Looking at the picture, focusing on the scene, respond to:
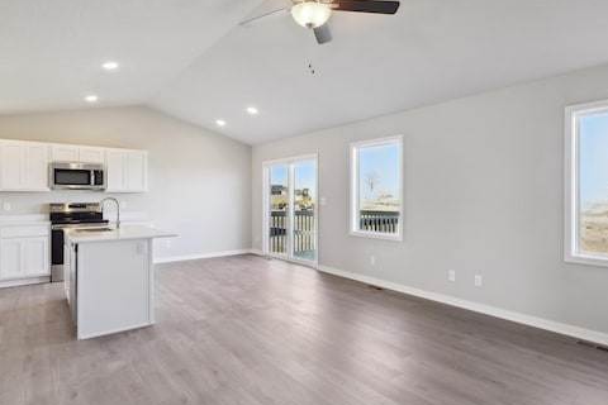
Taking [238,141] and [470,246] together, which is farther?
[238,141]

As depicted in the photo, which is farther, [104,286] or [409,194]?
[409,194]

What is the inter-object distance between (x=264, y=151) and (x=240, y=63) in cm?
341

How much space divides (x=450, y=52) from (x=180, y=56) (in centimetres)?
300

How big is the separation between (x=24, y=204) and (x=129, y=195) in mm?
1579

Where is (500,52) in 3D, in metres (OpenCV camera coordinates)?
(1.83, -1.40, 3.36)

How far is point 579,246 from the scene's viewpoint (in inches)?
136

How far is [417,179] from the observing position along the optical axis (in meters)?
4.81

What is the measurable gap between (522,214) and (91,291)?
4.43 m

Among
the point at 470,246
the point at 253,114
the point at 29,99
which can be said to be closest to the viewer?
the point at 470,246

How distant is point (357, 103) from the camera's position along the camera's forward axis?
5.05 meters

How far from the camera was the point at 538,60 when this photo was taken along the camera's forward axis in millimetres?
3357

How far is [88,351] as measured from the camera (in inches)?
123

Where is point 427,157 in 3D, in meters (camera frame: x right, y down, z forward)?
(1.60, -0.58, 4.68)

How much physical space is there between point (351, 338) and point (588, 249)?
2414 mm

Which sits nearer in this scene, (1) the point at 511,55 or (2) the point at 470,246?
(1) the point at 511,55

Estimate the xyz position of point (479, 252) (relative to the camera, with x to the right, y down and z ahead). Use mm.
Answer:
(2029, 580, 4164)

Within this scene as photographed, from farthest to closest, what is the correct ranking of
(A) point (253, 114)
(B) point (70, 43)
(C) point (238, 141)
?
(C) point (238, 141), (A) point (253, 114), (B) point (70, 43)

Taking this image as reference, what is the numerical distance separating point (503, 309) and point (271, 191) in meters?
5.20

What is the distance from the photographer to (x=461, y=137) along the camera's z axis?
4.31 meters

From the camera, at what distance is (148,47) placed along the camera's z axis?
3.79 m

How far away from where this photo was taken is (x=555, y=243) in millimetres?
3552

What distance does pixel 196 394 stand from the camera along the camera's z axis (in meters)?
2.44
